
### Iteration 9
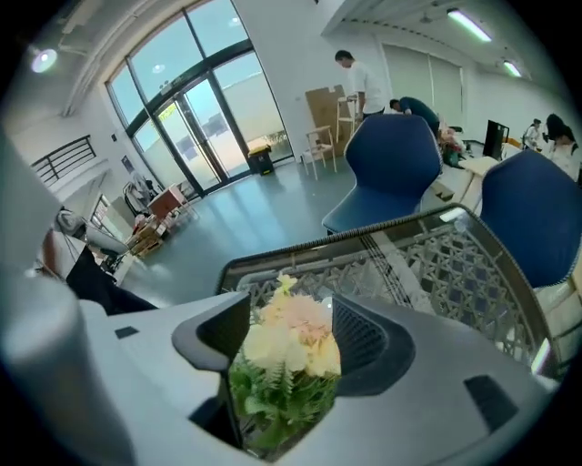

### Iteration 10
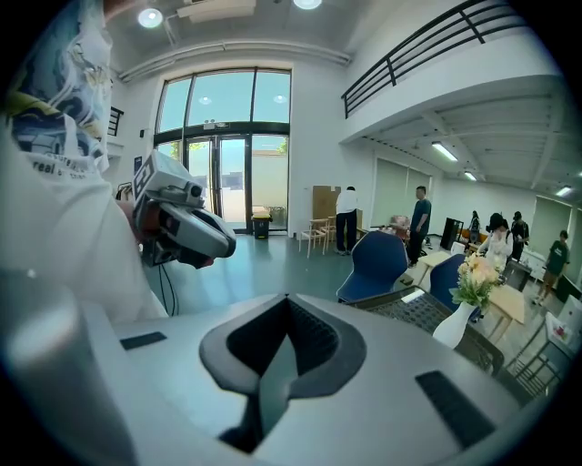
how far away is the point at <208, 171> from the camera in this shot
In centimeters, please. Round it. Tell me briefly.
287 cm, roughly.
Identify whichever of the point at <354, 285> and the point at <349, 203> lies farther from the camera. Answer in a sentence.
The point at <349, 203> sits farther back.
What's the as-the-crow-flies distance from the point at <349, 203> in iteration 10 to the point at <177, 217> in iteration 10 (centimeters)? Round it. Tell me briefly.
Somewhere around 253 cm.
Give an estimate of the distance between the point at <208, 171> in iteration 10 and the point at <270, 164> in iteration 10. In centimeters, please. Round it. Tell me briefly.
Around 151 cm, point to point.
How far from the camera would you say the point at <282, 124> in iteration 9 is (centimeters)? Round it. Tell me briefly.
243 cm.
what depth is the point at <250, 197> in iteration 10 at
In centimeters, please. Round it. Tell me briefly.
Close to 323 cm.
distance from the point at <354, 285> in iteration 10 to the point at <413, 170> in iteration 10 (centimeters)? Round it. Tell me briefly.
roughly 503 cm
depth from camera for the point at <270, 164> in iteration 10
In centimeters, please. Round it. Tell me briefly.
Approximately 311 cm.
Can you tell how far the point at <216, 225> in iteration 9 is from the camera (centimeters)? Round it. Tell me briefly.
About 201 cm.
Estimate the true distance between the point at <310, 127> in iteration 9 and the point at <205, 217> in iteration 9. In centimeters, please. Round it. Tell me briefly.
Best guess: 267 cm.
